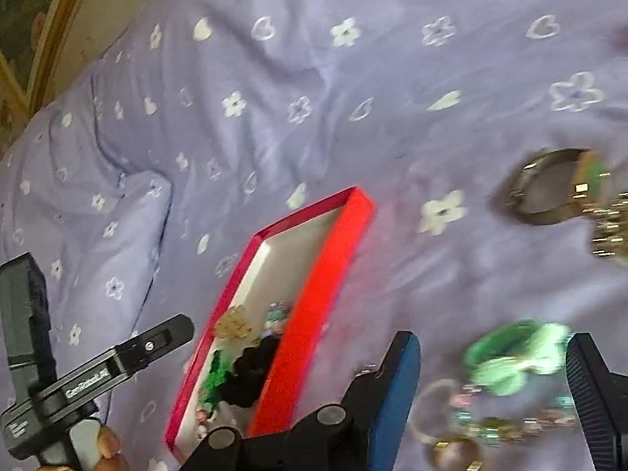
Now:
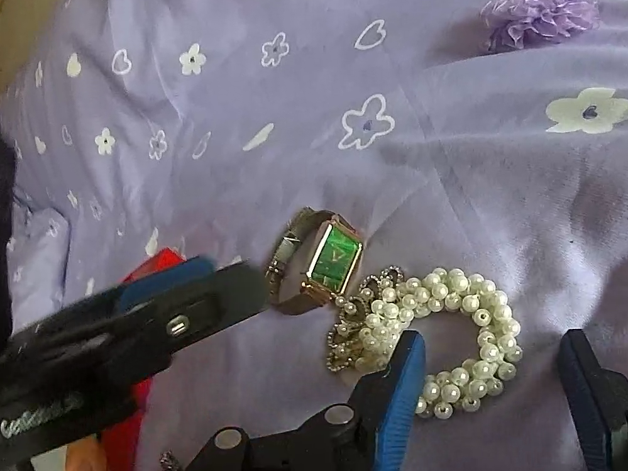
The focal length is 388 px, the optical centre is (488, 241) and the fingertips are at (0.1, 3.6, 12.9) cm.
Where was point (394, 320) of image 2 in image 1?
out of view
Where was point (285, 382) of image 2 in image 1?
[549, 273]
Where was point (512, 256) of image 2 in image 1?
out of view
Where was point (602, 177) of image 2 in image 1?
out of view
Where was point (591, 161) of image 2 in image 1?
out of view
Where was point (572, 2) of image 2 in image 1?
out of view
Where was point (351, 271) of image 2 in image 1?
[601, 191]
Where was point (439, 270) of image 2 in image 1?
out of view
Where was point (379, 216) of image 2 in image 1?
[619, 154]
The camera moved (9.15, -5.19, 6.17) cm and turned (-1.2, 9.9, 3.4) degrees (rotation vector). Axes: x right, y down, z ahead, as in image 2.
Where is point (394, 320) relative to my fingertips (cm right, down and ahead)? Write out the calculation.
In image 1: out of view, so can't triangulate
Depth by eye ≈ 14.2 cm
Right of the camera ≈ -3.6 cm
Down from the camera ≈ 3.0 cm
From the fingertips = (right, down, depth) − fingertips = (-3.6, 3.0, 14.2) − (0.1, 3.6, 12.9) = (-3.7, -0.6, 1.3) cm
Would closing now pinch that exact spot? maybe
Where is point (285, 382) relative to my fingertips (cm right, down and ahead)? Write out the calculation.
In image 1: (549, 273)
Lens distortion: too large to triangulate
Depth by eye ≈ 15.1 cm
Right of the camera ≈ -9.3 cm
Down from the camera ≈ 6.4 cm
From the fingertips = (right, down, depth) − fingertips = (-9.3, 6.4, 15.1) − (0.1, 3.6, 12.9) = (-9.4, 2.8, 2.2) cm
Would closing now pinch that exact spot? no
